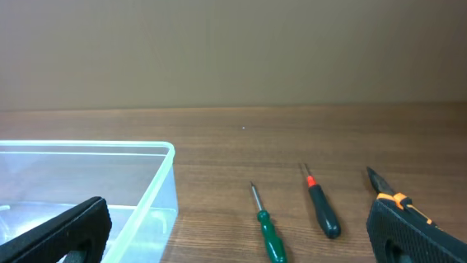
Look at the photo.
How far does the container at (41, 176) sit from the gripper fingertips? Answer in meters. Just the number.
Answer: 0.370
Move the end effector until it points at the green screwdriver — how far in each direction, sideways and vertical? Answer in meters. Just the number. Use signs: + is left and up.
Answer: (-0.034, -0.168)
Estimate how far from the lens the green screwdriver is. Answer in meters. Just the number.
Answer: 0.282
